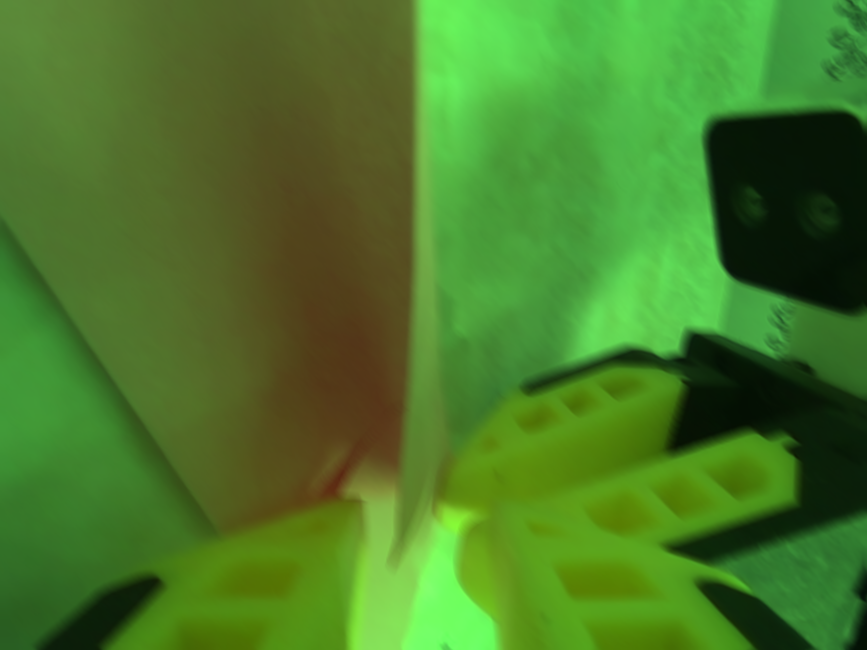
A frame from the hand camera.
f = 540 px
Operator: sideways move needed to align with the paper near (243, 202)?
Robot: 28 mm left.
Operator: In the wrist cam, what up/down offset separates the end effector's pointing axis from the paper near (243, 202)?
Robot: 54 mm up.
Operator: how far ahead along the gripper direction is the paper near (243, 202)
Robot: ~11 mm.
